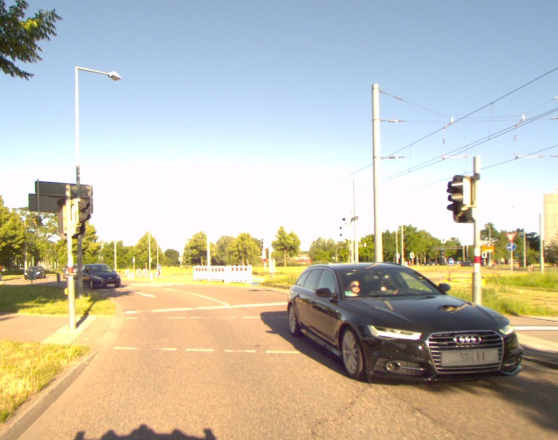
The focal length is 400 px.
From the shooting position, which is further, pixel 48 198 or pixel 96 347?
pixel 48 198

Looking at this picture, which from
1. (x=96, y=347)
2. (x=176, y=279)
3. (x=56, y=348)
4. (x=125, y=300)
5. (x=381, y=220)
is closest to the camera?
(x=56, y=348)

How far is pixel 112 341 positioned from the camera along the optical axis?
7968 mm

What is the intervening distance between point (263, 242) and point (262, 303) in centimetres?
2129

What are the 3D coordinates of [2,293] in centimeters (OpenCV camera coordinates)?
(-1428, 372, 1823)

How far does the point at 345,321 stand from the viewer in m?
5.66

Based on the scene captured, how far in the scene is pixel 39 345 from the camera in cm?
746

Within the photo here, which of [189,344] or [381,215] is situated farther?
[381,215]

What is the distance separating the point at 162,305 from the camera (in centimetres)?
1451

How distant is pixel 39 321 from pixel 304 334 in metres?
8.14

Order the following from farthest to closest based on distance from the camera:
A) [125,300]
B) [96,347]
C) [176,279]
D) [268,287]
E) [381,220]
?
[176,279], [268,287], [381,220], [125,300], [96,347]

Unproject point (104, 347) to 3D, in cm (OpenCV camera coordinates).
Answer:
(-351, 254, 733)

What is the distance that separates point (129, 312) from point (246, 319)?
4585mm

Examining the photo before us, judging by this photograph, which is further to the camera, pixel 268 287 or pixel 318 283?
pixel 268 287

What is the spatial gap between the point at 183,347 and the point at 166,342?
2.36 ft

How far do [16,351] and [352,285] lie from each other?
20.7ft

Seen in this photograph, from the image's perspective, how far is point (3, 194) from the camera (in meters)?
52.8

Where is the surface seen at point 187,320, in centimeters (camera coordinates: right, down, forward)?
(-263, 282, 1079)

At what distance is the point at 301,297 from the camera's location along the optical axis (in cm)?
697

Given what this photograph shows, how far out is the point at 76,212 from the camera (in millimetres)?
8664

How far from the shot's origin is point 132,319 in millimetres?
11122

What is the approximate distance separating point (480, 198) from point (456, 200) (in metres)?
0.47

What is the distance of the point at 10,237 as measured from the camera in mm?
50837
